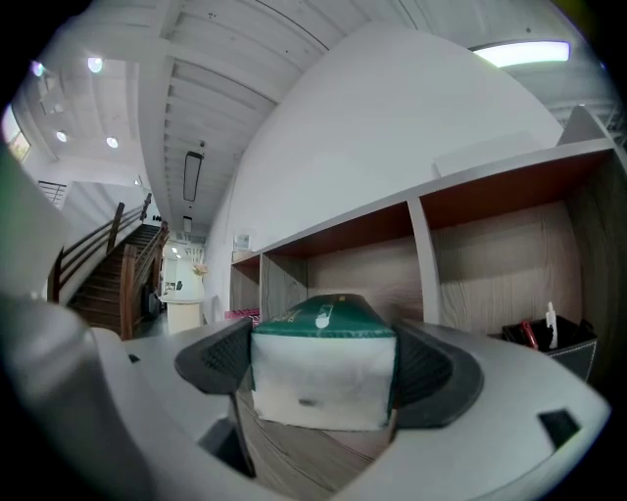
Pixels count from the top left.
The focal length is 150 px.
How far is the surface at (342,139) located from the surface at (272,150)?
It comes to 614 mm.
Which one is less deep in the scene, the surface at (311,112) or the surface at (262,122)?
The nearer one is the surface at (311,112).
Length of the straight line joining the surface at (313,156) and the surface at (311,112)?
336 mm
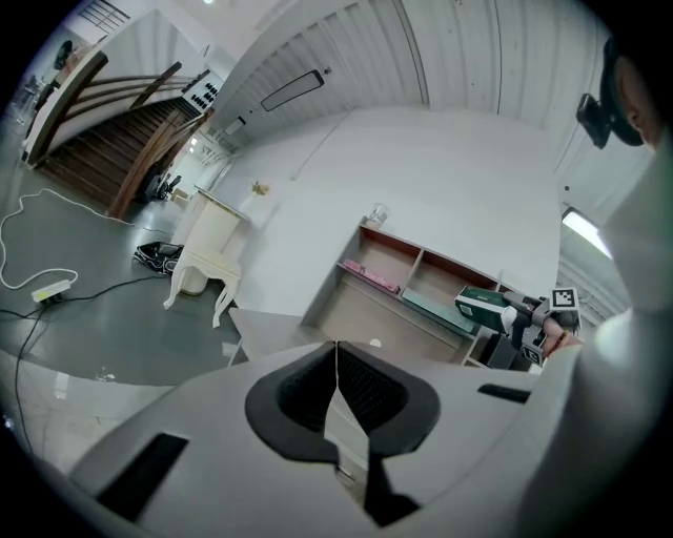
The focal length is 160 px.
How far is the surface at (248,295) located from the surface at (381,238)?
It comes to 1046 mm.
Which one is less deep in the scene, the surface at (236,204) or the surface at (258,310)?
The nearer one is the surface at (258,310).
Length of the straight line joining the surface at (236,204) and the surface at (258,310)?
1662 mm
